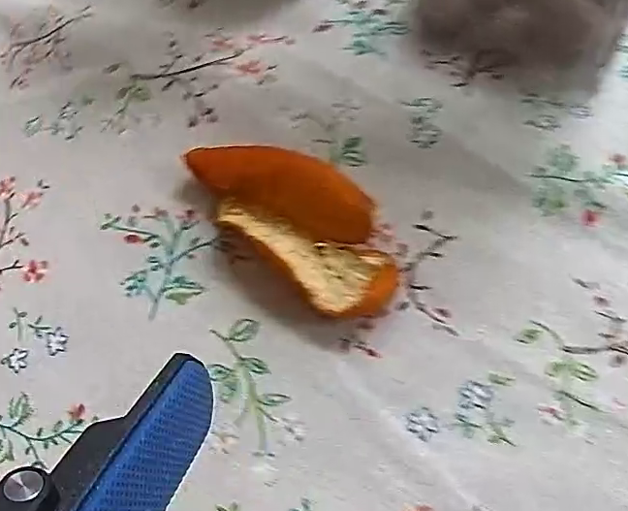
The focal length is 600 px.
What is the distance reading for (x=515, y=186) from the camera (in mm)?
206

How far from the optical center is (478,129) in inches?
8.45

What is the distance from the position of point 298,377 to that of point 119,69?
0.154 metres

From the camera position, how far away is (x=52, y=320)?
203 mm

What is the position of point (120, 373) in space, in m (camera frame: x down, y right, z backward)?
(0.040, -0.066, -0.192)

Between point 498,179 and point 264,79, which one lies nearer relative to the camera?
point 498,179

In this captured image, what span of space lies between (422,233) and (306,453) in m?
0.084

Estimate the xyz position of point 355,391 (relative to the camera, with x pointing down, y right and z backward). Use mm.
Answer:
(42, 12, -183)

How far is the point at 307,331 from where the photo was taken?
0.193m

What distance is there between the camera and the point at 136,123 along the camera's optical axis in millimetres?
236

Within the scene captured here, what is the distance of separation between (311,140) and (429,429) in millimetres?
112

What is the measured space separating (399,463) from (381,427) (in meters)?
0.013

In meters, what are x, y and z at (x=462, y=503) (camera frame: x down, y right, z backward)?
(0.075, 0.041, -0.164)

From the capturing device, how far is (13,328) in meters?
0.203

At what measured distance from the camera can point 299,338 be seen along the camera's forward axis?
0.192 meters

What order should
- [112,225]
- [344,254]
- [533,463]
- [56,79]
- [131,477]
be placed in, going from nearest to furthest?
1. [131,477]
2. [533,463]
3. [344,254]
4. [112,225]
5. [56,79]

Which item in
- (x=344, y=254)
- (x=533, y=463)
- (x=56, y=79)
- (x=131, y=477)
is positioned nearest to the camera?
(x=131, y=477)

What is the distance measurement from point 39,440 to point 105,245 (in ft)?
0.244

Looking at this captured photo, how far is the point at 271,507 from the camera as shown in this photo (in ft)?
0.558

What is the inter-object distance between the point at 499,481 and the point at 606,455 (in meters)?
0.035

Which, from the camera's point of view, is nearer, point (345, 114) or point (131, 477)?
point (131, 477)

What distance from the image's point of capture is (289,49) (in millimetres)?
241
